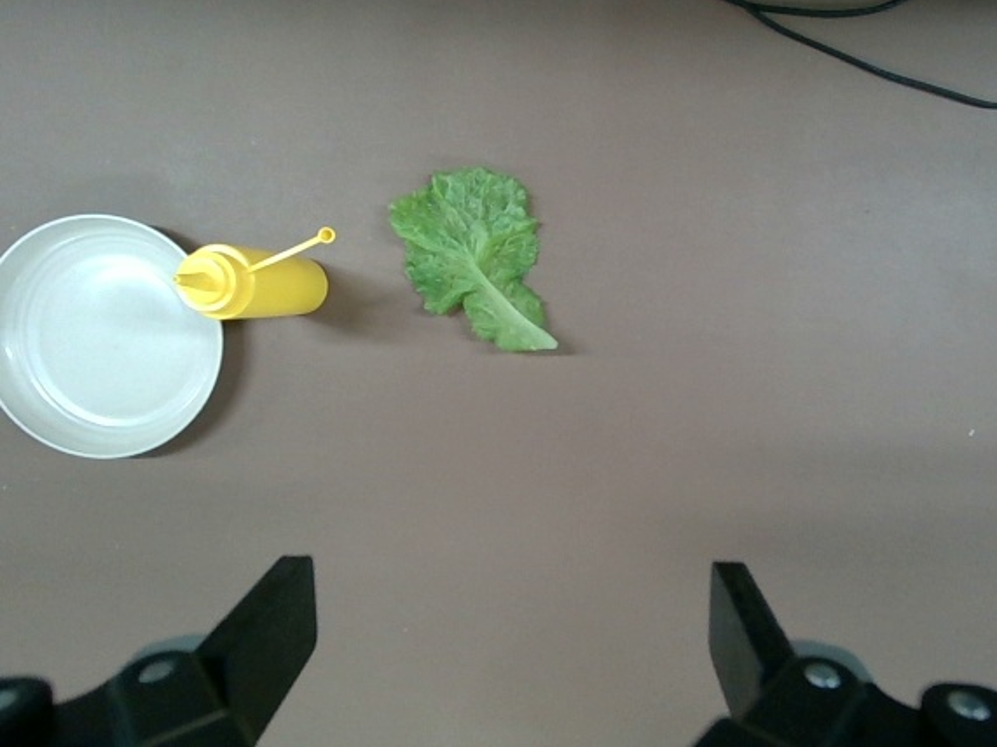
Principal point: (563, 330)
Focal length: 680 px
Query: With x right, y forward, z up as the camera axes, give the position of the yellow squeeze bottle relative to the gripper's fingertips in centimetres.
Result: (-19.3, 25.0, 8.9)
Query: Using the camera axes x right, y forward, z up, what are the x, y, z coordinates of the leaf in centimetres?
Result: (-7.7, 54.4, 8.3)
